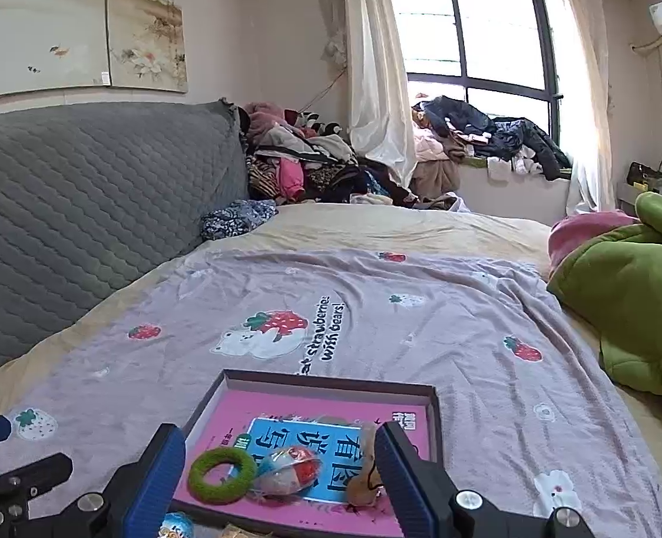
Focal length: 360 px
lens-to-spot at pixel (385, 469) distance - 10 cm
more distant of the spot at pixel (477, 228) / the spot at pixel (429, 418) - The spot at pixel (477, 228)
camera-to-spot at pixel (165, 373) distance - 52 cm
